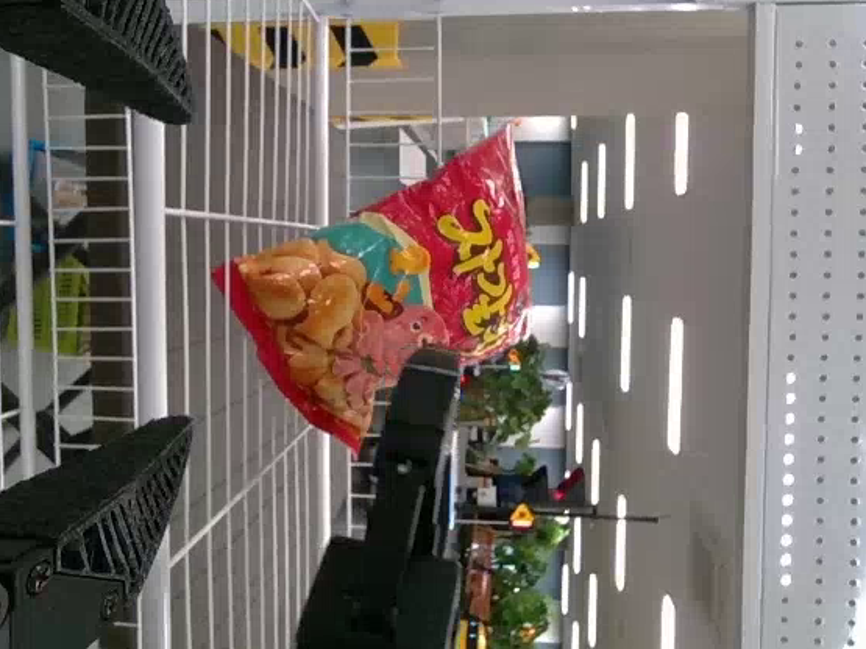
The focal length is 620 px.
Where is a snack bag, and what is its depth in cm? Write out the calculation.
Pixel: (426, 267)
Edges: (268, 368), (524, 244)
Apparent size = sqrt((524 - 268)^2 + (368 - 244)^2) = 284 px
Physical size ≈ 19.4 cm
Distance = focal length * physical size / apparent size = 620 * 19.4 / 284 = 42.4 cm
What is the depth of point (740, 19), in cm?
141.2
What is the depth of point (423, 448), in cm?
23.1
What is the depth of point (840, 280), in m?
0.47
